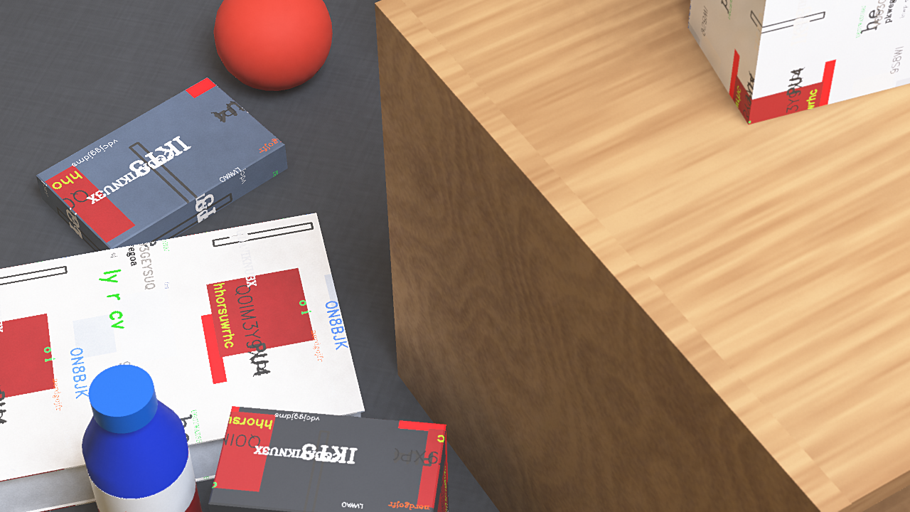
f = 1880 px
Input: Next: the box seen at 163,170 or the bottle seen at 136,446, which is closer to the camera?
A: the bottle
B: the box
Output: A
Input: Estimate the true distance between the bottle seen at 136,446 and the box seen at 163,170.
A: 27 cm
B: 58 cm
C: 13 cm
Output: A
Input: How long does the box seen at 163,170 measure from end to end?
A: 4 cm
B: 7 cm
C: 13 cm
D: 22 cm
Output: C
